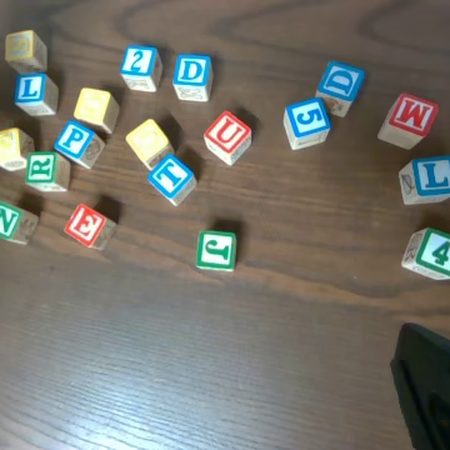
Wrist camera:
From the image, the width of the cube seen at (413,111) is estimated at 3.3 centimetres.
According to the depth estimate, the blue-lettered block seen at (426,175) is 31.0 centimetres from the camera.
